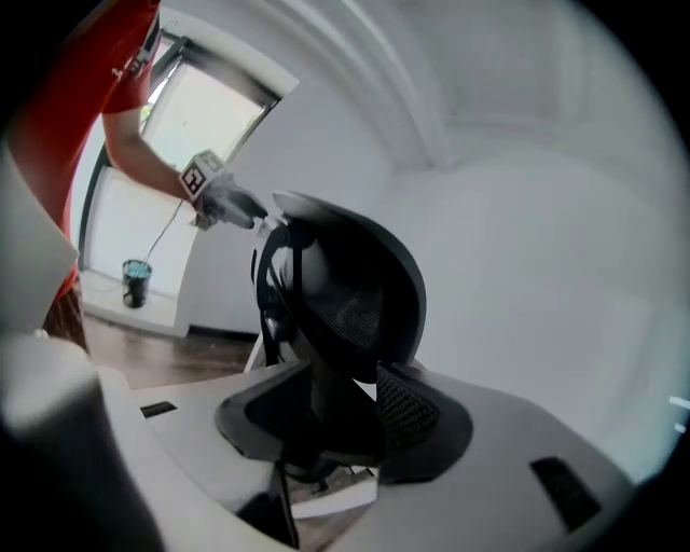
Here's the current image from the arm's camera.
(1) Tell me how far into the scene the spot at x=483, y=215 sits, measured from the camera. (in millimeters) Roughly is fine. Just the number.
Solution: 843
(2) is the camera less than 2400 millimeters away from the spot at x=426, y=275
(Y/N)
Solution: Y
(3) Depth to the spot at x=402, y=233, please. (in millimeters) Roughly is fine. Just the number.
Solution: 1192
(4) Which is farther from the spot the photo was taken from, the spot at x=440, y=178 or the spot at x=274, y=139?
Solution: spot at x=440, y=178
